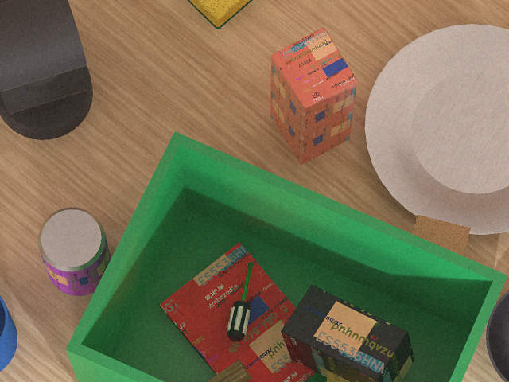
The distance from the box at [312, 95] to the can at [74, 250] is 1 foot.
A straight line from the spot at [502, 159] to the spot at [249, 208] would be 1 foot long.
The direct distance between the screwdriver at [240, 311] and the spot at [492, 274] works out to 1 foot.
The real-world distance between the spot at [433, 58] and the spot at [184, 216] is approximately 1 foot.
